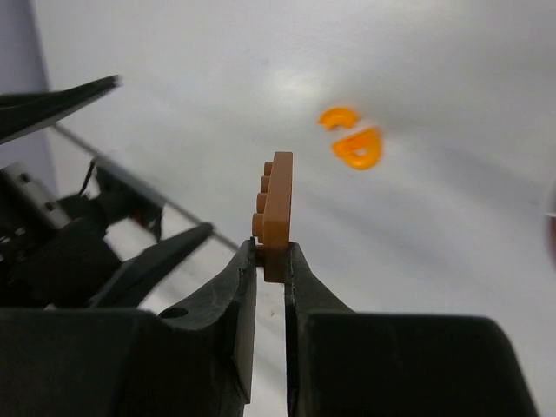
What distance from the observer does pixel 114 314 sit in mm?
34

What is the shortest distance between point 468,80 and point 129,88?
0.481 m

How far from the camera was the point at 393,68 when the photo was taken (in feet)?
0.993

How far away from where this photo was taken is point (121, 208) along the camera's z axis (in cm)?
62.6

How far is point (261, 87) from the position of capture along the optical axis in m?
0.391

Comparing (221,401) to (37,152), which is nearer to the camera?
(221,401)

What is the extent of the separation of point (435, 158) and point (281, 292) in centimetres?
30.1

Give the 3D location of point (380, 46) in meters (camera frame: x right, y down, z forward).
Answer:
(0.085, -0.142, 0.301)

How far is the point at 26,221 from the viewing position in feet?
0.616

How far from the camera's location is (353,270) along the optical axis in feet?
1.387

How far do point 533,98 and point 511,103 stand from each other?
1.4cm

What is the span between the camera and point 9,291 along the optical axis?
0.173 metres

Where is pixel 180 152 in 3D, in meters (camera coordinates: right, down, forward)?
(-0.161, -0.084, 0.525)

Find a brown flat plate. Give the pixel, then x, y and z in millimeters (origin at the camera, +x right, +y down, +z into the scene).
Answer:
(277, 213), at (-3, 3, 131)

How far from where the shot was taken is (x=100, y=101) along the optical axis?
60.2 cm

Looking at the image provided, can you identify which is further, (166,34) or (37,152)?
(37,152)

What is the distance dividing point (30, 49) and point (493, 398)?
2.909 feet

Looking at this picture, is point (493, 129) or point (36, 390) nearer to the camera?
point (36, 390)
